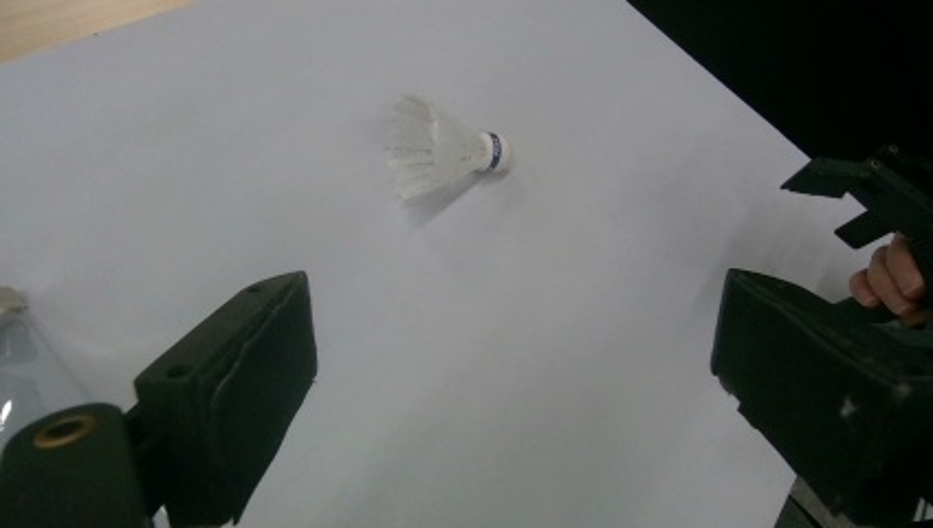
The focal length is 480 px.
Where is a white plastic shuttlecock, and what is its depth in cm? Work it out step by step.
Position in the image: (438, 150)
Endpoints: (433, 103), (455, 179)
Size in the image = √((455 - 433)² + (179 - 103)²) = 79 px
Physical size ≈ 4.9 cm
Depth = focal length × physical size / size in the image = 480 × 4.9 / 79 = 29.8 cm
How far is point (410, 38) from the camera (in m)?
0.36
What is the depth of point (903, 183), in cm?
26.9
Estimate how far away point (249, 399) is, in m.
0.07
